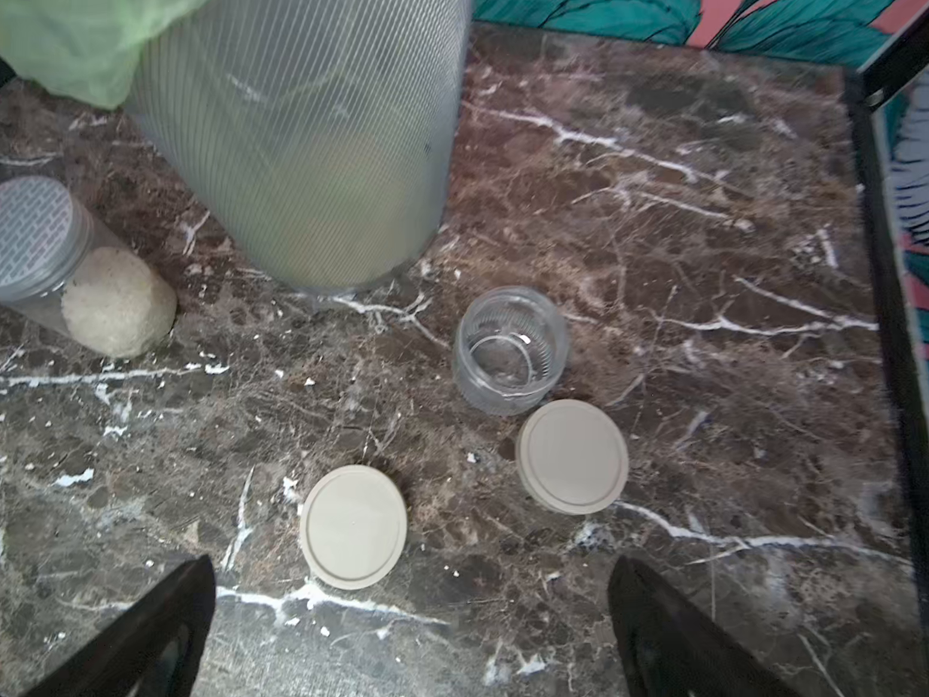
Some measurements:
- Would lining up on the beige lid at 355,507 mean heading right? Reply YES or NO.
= NO
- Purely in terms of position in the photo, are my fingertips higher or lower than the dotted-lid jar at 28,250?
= lower
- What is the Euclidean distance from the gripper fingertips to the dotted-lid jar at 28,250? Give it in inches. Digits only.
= 12.2
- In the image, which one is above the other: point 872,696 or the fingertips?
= the fingertips
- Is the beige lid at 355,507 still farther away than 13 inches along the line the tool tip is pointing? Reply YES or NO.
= NO
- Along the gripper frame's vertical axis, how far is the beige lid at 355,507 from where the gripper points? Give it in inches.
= down: 5.7
